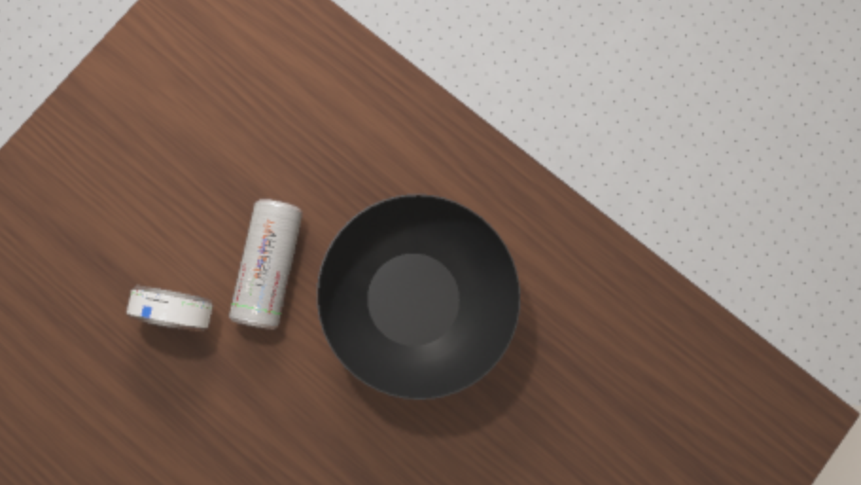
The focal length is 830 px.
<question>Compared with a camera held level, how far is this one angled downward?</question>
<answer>About 82°</answer>
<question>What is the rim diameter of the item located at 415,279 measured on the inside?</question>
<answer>About 202 mm</answer>
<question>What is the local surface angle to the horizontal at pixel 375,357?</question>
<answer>About 45°</answer>
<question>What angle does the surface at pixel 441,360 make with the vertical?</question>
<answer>About 47°</answer>
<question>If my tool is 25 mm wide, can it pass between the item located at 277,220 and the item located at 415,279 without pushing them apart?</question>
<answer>Yes</answer>
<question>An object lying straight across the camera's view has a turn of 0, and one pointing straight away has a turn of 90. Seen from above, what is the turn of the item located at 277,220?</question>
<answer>About 79°</answer>
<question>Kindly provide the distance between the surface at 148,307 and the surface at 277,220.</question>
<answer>About 159 mm</answer>
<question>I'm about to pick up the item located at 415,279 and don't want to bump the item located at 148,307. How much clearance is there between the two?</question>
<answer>About 117 mm</answer>
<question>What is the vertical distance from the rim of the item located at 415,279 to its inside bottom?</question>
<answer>About 87 mm</answer>
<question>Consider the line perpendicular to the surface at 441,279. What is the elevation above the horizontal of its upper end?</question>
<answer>About 88°</answer>
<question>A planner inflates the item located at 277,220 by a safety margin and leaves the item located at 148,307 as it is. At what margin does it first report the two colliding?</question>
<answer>About 20 mm</answer>
